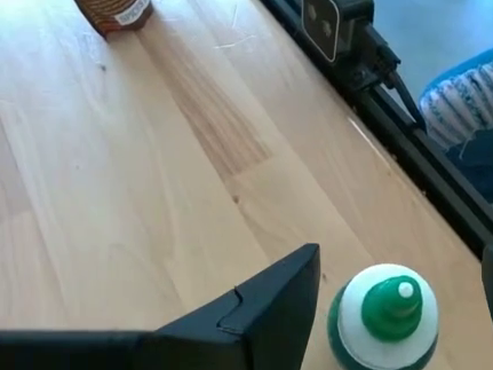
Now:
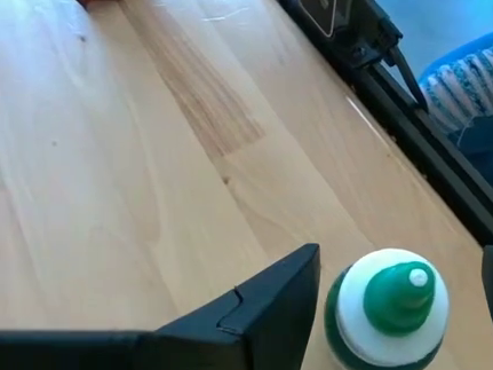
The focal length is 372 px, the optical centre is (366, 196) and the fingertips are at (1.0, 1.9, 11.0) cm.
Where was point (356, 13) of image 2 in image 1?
[357, 40]
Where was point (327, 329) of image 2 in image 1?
[330, 337]
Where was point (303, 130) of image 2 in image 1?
[308, 150]
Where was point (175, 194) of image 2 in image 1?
[188, 213]
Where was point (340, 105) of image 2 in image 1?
[342, 126]
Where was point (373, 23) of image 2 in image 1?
[373, 50]
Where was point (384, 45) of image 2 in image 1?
[384, 70]
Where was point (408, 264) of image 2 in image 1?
[398, 278]
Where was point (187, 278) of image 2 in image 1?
[198, 291]
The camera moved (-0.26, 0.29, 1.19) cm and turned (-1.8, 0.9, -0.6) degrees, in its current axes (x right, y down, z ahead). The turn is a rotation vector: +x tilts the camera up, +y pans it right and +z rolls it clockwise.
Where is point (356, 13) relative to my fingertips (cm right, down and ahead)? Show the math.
Match in image 1: (357, 40)
Lens distortion: small, but the shift is too small to rely on once the turn is undone
Estimated depth ~ 21.7 cm
Right of the camera = (x - centre x) * depth / focal length = (356 - 366) * 21.7 / 372 = -0.6 cm
Down from the camera = (y - centre y) * depth / focal length = (13 - 196) * 21.7 / 372 = -10.7 cm
Offset = (right, down, depth) - fingertips = (-0.6, -10.7, 21.7) - (1.0, 1.9, 11.0) = (-1.6, -12.6, 10.7) cm
Is that point where the fingertips would close? no
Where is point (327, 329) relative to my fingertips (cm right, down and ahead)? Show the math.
Match in image 1: (330, 337)
Lens distortion: small
Without the rotation = (330, 337) rotated by (1.8, -0.9, 0.6) degrees = (323, 324)
Shift in y = 324 - 329 = -5 px, too small to triangulate
Estimated depth ~ 10.4 cm
Right of the camera = (x - centre x) * depth / focal length = (327 - 366) * 10.4 / 372 = -1.1 cm
Down from the camera = (y - centre y) * depth / focal length = (329 - 196) * 10.4 / 372 = 3.7 cm
Offset = (right, down, depth) - fingertips = (-1.1, 3.7, 10.4) - (1.0, 1.9, 11.0) = (-2.1, 1.8, -0.6) cm
Is that point where the fingertips would close? maybe
